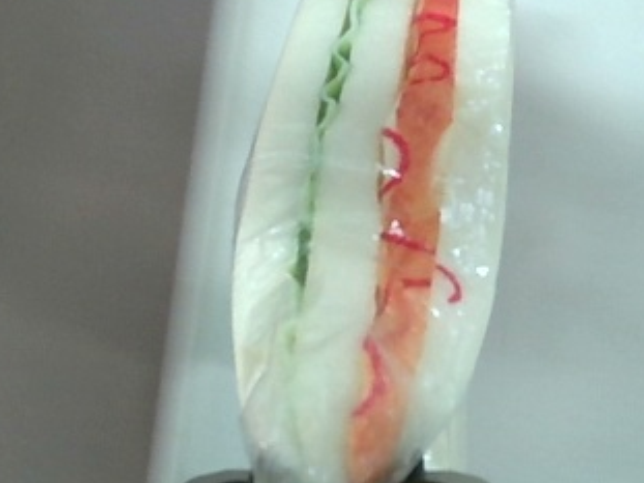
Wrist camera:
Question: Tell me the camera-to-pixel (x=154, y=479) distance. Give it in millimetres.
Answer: 346 millimetres.

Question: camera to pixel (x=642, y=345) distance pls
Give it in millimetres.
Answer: 288 millimetres.

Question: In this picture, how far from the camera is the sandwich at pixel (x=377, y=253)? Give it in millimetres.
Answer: 141 millimetres.

